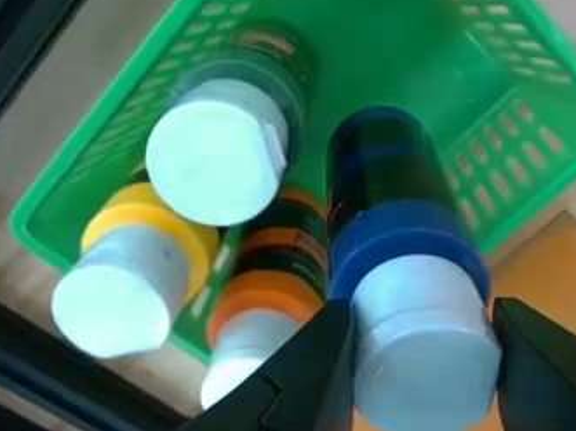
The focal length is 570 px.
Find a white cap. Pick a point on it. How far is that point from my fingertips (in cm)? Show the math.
Where the fingertips would meet: at (426, 321), depth ~ 11.0 cm
White cap: at (216, 162), depth ~ 11.4 cm
Forward = object depth - fingertip depth = 11.4 - 11.0 = 0.4 cm
Right of the fingertips ~ -4.2 cm
Down from the fingertips ~ -3.1 cm
Distance = sqrt(forward**2 + right**2 + down**2) = sqrt(0.4**2 + (-4.2)**2 + (-3.1)**2) = 5.2 cm
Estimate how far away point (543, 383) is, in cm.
7.8
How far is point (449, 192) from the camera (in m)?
0.133
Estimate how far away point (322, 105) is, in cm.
20.9
